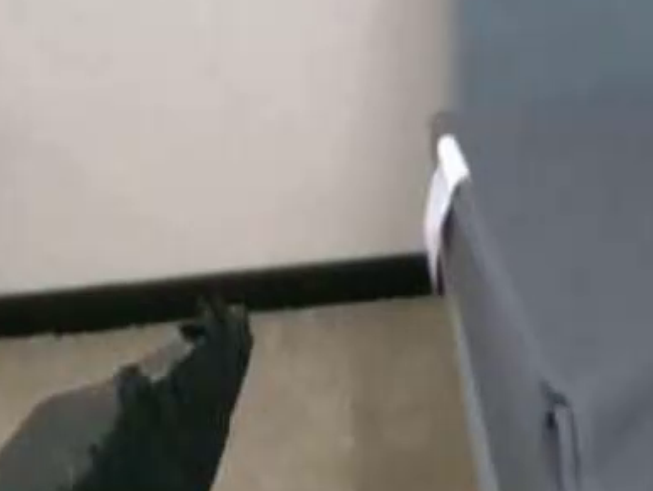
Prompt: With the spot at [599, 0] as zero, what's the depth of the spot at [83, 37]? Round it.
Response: 21 cm

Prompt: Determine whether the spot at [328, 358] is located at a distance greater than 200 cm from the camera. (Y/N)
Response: N

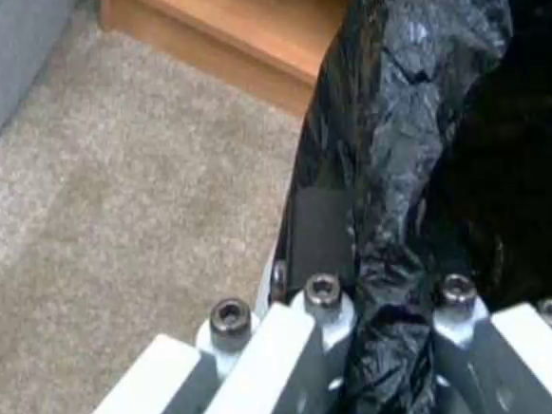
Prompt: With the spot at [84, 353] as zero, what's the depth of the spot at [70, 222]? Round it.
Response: 7 cm

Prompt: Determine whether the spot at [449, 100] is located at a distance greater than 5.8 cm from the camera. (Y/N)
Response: Y

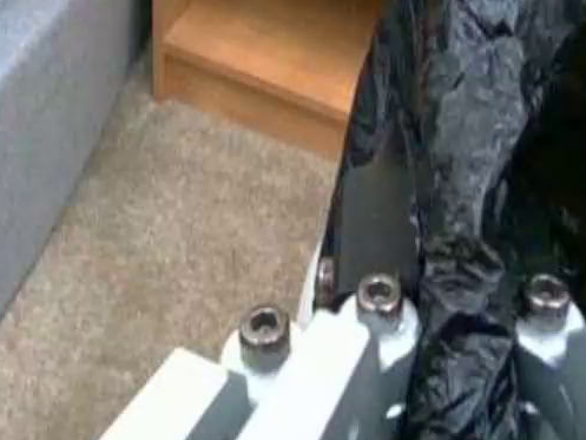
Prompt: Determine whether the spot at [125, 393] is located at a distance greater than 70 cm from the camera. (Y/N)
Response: N

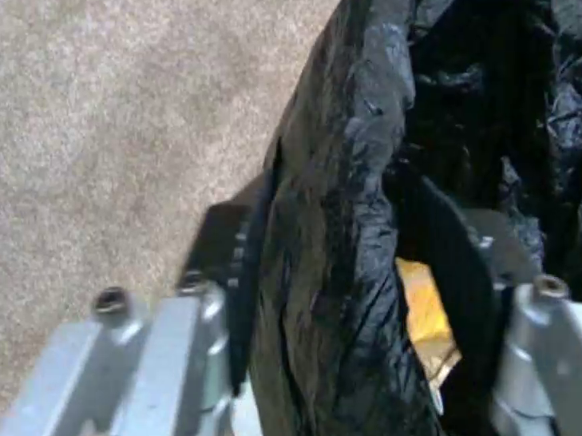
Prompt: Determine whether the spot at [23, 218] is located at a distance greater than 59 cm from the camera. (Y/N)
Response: N

